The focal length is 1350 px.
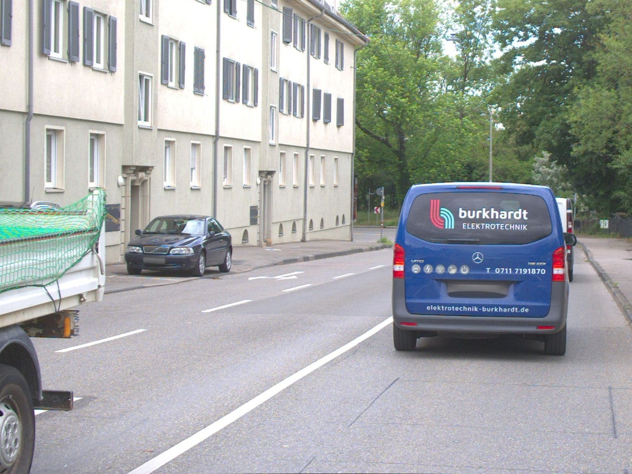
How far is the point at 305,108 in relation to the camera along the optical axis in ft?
189

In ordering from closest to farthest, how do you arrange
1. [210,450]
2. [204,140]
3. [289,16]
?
[210,450] → [204,140] → [289,16]

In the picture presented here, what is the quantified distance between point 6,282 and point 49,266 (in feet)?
1.58

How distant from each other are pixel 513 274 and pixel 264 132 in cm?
3719

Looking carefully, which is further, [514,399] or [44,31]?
[44,31]

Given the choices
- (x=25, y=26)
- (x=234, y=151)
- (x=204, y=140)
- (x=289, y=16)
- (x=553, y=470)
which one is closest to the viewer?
(x=553, y=470)

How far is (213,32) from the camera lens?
42941 millimetres

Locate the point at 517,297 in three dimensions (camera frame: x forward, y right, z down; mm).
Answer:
(13499, 2009, 600)

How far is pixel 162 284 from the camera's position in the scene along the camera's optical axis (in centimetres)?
2731

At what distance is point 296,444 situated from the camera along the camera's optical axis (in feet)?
29.1

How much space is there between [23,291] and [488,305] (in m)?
7.51

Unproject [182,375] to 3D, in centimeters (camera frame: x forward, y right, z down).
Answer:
(1241, -122, 126)

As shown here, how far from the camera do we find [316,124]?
198ft

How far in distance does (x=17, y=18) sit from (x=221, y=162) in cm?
1698

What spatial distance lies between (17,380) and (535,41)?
73330 mm

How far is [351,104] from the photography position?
68.8 metres

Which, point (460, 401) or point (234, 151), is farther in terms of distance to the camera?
point (234, 151)

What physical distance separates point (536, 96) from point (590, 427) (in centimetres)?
6972

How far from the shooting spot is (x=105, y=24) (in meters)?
33.5

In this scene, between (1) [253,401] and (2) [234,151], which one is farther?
(2) [234,151]

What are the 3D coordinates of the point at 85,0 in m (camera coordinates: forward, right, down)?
(31.86, -5.42, -5.51)

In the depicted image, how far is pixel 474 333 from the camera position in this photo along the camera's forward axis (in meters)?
13.5

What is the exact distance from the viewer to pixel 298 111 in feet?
185
